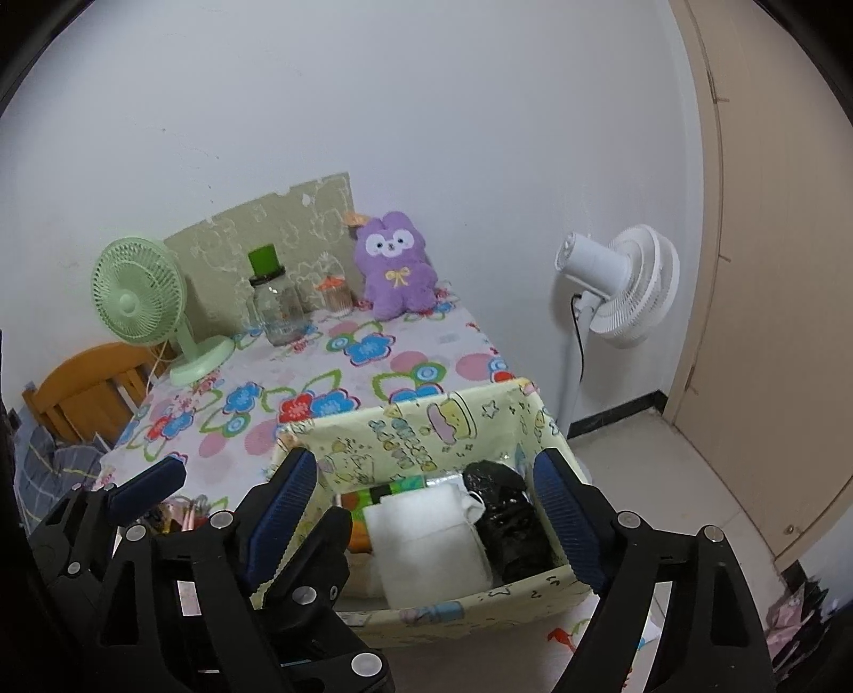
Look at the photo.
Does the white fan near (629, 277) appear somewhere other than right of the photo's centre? no
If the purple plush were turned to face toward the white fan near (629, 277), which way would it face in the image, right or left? right
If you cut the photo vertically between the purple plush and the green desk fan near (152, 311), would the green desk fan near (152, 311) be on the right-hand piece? no
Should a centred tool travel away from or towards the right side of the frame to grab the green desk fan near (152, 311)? away from
